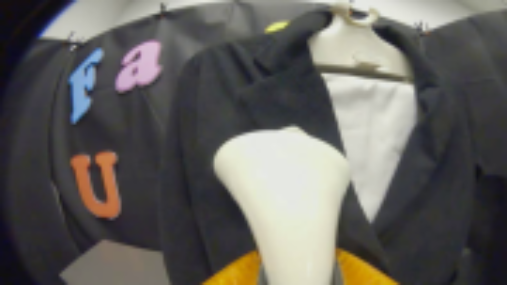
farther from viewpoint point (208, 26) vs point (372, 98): point (208, 26)
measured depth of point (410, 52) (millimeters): 180
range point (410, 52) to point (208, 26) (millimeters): 674
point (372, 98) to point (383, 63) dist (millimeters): 61
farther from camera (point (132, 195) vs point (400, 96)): point (132, 195)
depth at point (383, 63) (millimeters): 183
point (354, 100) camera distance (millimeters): 176
